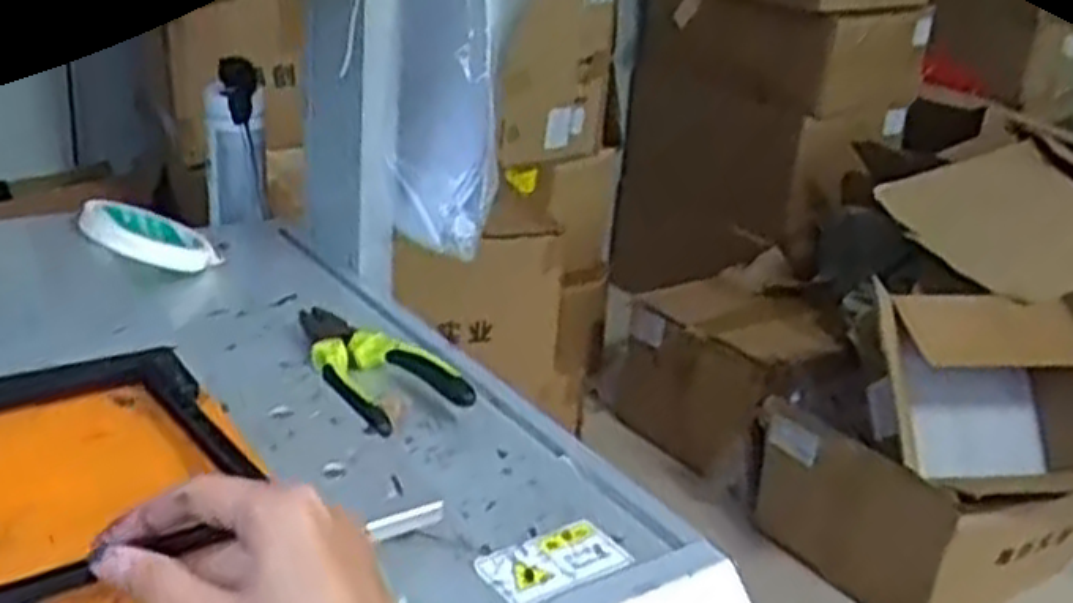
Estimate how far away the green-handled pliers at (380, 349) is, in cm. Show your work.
Edge pixels: (297, 319), (475, 391)
Real span across the line of sight ≈ 11.7 cm
Span in the image = √((475 - 297)² + (391 - 319)²) = 192 px
Focal length ≈ 1110 px
Distance from the camera = focal length · real span / span in the image = 1110 · 11.7 / 192 = 67.6 cm
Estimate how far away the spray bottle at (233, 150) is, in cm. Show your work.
Edge pixels: (232, 55), (240, 222)
Real span across the line of sight ≈ 14.0 cm
Span in the image = √((240 - 232)² + (222 - 55)²) = 167 px
Distance from the camera = focal length · real span / span in the image = 1110 · 14.0 / 167 = 93.1 cm
